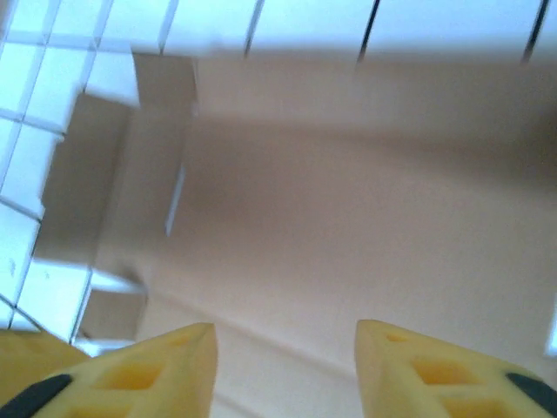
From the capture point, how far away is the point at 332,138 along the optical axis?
24.4 cm

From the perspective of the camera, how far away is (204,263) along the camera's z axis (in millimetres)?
276

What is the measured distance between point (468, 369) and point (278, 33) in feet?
0.90

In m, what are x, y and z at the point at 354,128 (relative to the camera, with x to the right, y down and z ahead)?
(0.053, -0.058, 0.238)

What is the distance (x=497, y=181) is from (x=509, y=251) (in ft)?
0.13

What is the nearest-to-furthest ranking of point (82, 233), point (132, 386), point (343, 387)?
point (132, 386), point (343, 387), point (82, 233)

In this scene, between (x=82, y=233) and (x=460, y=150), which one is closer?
(x=460, y=150)

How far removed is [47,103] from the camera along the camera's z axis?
0.40m

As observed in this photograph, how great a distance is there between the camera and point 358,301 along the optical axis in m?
0.22

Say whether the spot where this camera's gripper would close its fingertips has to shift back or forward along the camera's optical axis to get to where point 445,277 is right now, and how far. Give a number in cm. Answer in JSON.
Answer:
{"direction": "forward", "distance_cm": 11.0}

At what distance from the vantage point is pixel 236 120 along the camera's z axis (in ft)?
0.92

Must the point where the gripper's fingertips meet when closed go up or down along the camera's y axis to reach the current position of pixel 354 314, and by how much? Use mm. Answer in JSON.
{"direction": "down", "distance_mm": 32}

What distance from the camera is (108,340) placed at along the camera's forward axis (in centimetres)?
31.0

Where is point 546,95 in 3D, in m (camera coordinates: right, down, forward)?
(0.152, -0.066, 0.193)

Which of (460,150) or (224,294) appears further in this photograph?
(224,294)

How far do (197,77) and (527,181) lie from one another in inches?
10.33

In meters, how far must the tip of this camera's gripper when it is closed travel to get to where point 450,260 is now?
0.15

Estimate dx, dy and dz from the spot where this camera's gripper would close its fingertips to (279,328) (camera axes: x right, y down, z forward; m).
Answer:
(-0.001, 0.047, 0.149)

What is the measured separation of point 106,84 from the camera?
1.171 ft

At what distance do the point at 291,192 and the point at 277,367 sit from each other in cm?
12.5

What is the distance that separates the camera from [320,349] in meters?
0.23

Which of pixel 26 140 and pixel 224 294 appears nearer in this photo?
pixel 224 294

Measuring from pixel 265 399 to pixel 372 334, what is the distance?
0.19m

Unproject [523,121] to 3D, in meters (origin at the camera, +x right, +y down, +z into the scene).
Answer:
(0.141, -0.052, 0.196)

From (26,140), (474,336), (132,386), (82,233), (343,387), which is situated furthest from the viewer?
(26,140)

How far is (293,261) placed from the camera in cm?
24.4

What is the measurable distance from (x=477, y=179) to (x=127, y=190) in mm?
287
